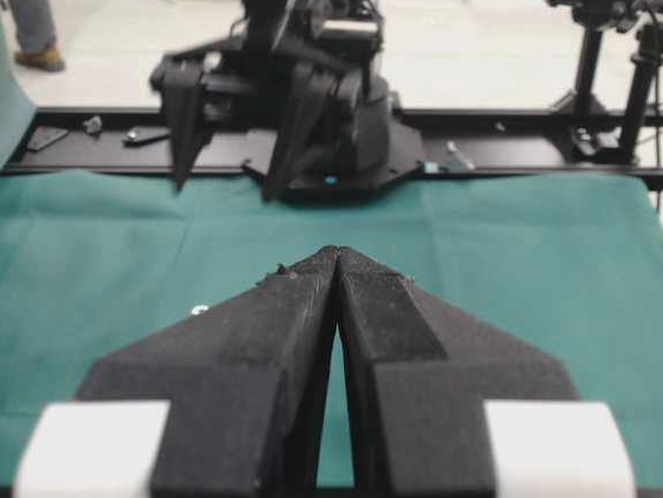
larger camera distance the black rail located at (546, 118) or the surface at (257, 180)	black rail located at (546, 118)
